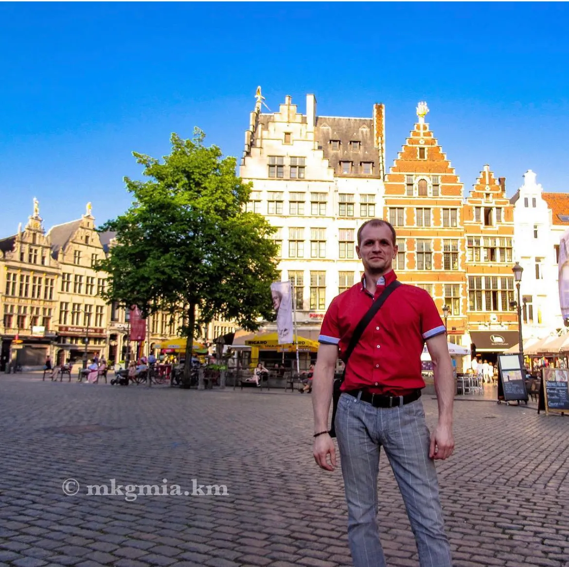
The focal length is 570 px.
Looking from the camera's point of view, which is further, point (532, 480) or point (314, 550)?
point (532, 480)

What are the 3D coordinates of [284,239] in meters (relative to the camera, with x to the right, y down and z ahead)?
(-0.02, -3.29, 42.91)

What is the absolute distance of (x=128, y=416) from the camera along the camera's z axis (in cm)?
1320

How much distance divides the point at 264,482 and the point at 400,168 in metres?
39.6

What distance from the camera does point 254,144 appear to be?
44.5 metres

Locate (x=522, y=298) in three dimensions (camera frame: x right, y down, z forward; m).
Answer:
(18.61, 1.20, 44.91)

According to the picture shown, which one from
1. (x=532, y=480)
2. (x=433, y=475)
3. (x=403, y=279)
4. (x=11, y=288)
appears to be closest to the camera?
(x=433, y=475)

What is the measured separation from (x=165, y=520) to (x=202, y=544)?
78cm

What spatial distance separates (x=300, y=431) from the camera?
11.5 m

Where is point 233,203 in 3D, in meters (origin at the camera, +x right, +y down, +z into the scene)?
(-2.72, -4.24, 30.42)

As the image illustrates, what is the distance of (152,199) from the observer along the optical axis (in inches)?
1099

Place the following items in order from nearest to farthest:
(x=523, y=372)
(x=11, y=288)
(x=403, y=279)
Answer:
(x=523, y=372) → (x=403, y=279) → (x=11, y=288)

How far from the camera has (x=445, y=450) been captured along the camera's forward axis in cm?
280

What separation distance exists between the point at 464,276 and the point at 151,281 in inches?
980

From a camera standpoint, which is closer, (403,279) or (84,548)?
(84,548)

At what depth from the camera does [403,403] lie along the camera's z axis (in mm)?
2912

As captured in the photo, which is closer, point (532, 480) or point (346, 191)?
point (532, 480)

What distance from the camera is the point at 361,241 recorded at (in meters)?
3.20

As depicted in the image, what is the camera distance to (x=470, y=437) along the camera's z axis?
35.3 feet

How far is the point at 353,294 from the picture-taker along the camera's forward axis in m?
3.12

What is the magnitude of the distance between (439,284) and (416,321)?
40.4m

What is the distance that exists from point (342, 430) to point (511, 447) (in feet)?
25.5

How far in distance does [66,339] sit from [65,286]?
19.9 feet
